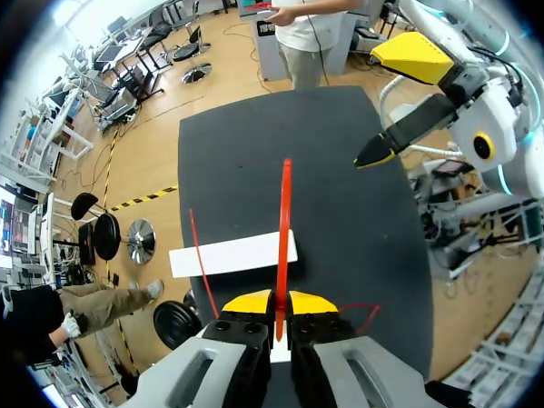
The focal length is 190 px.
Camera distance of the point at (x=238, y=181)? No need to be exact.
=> 0.52 metres
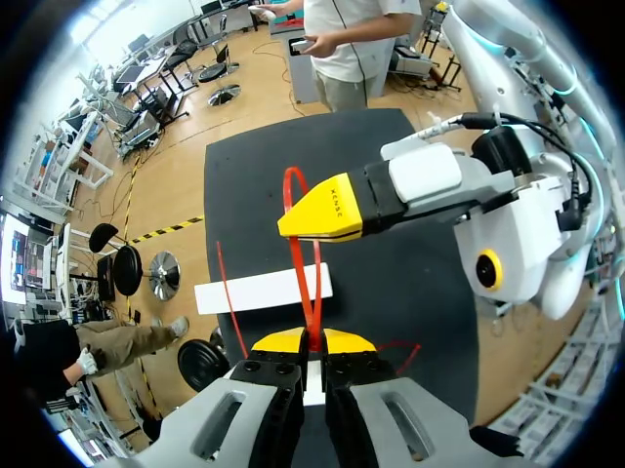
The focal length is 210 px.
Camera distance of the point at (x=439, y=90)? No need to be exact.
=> 1.62 metres
